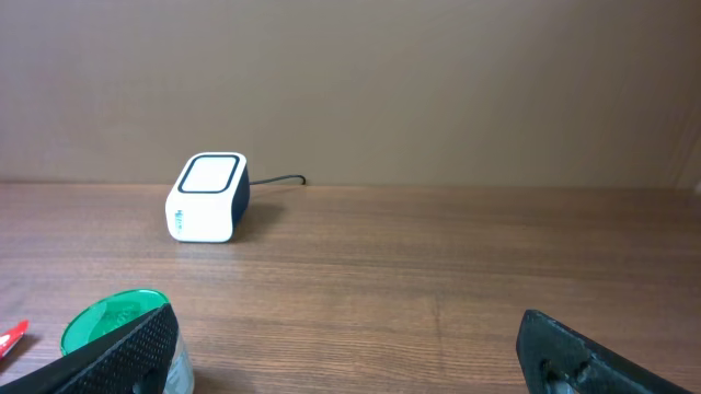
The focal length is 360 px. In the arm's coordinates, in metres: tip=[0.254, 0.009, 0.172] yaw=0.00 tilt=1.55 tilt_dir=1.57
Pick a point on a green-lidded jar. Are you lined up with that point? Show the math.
Green-lidded jar: at (123, 306)
Where the gripper would land if it went straight down: below the image
Offset right in the image ≈ -0.161 m
Offset up in the image ≈ 0.120 m
Image right, in the arm's axes = (cos(yaw), sin(yaw)) = (cos(0.00), sin(0.00)) = (1.000, 0.000)
Image up, in the arm's axes = (-sin(yaw), cos(yaw)) = (0.000, 1.000)
Move = offset right * image right + offset up * image up = -0.161 * (1.000, 0.000) + 0.120 * (0.000, 1.000) = (-0.161, 0.120) m
New position = tip + move = (0.254, 0.009) + (-0.161, 0.120) = (0.093, 0.129) m
Length of the move = sqrt((-0.161)^2 + 0.120^2) = 0.201 m
Lined up (within 0.02 m)? 0.201 >= 0.02, so no
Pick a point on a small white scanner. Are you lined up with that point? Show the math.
Small white scanner: at (210, 193)
Where the gripper would land if it went straight down: below the image
Offset right in the image ≈ -0.185 m
Offset up in the image ≈ 0.355 m
Image right, in the arm's axes = (cos(yaw), sin(yaw)) = (cos(0.00), sin(0.00)) = (1.000, 0.000)
Image up, in the arm's axes = (-sin(yaw), cos(yaw)) = (0.000, 1.000)
Move = offset right * image right + offset up * image up = -0.185 * (1.000, 0.000) + 0.355 * (0.000, 1.000) = (-0.185, 0.355) m
New position = tip + move = (0.254, 0.009) + (-0.185, 0.355) = (0.069, 0.364) m
Length of the move = sqrt((-0.185)^2 + 0.355^2) = 0.400 m
Lined up (within 0.02 m)? 0.400 >= 0.02, so no
